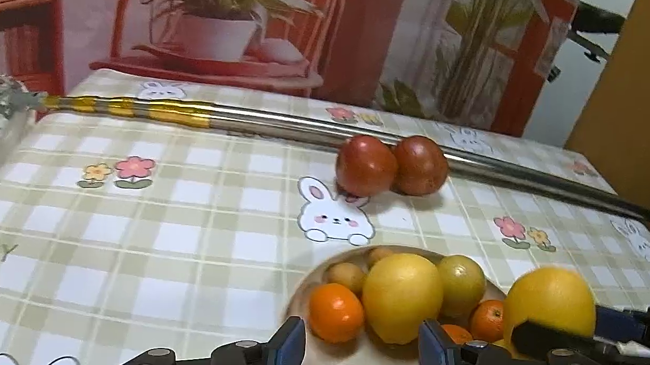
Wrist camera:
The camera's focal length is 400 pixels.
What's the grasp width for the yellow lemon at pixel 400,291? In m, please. 0.051
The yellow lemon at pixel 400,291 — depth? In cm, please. 24.2
